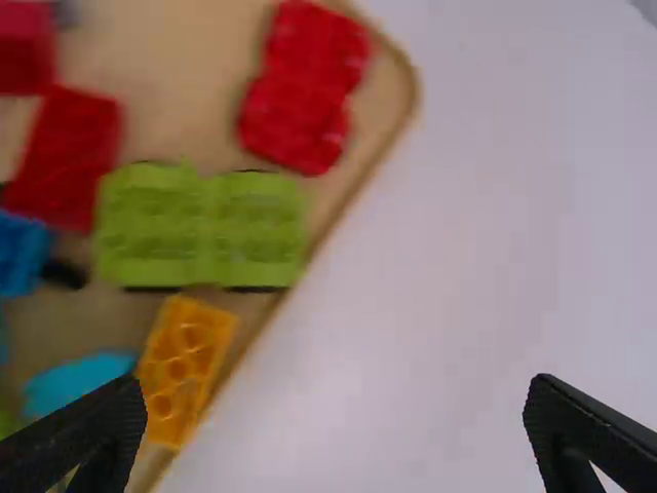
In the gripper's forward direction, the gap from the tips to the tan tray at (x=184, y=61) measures 175mm.
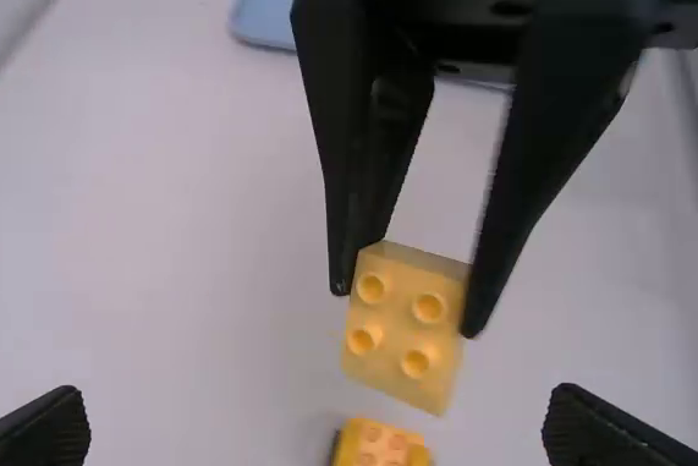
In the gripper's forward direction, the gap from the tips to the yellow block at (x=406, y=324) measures 32mm.
